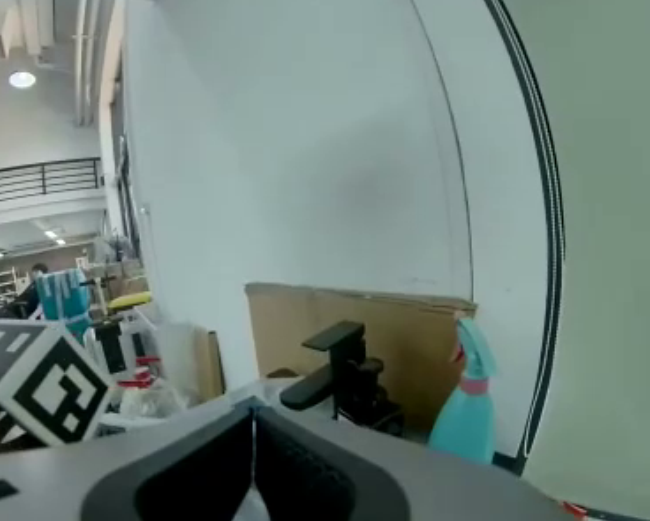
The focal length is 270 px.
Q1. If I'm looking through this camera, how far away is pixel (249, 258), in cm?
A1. 75.3 centimeters

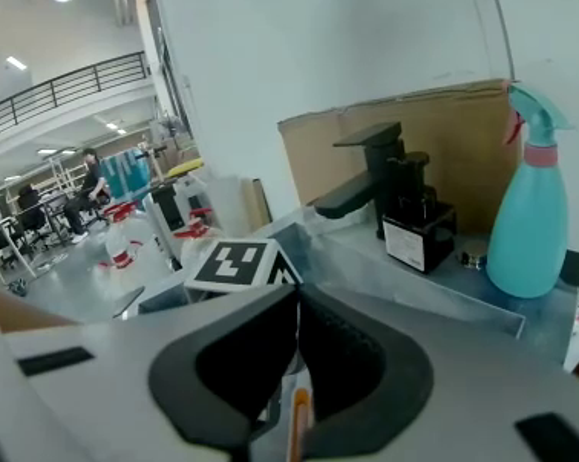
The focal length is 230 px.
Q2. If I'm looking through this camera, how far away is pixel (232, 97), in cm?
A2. 88.4 centimeters

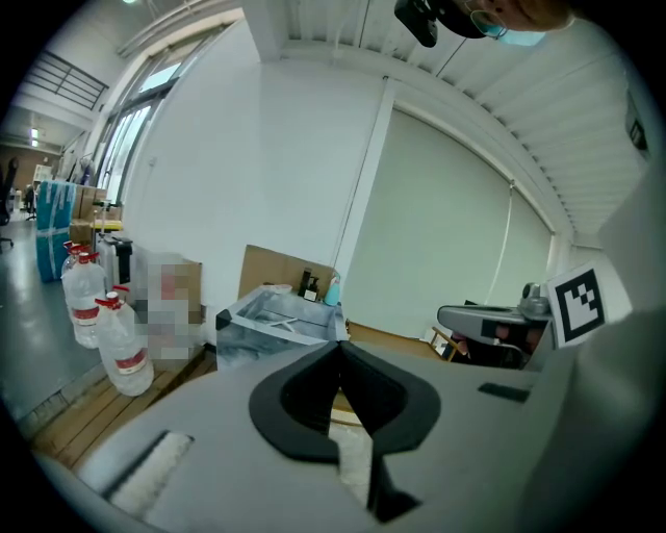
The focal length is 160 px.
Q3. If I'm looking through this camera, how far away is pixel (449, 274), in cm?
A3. 131.6 centimeters

